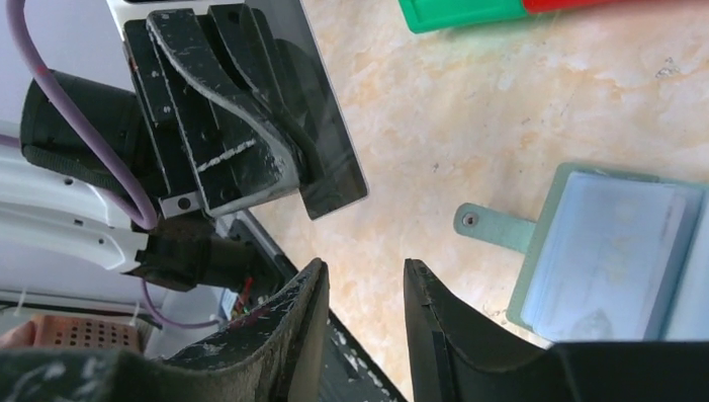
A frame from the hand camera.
| the spot at 235,247/the spot at 182,6 closer to camera | the spot at 182,6 |
| depth at the spot at 470,102 | 13.6 inches |
| the spot at 422,283 depth value | 4.5 inches |
| the spot at 270,217 depth from viewpoint | 23.2 inches |
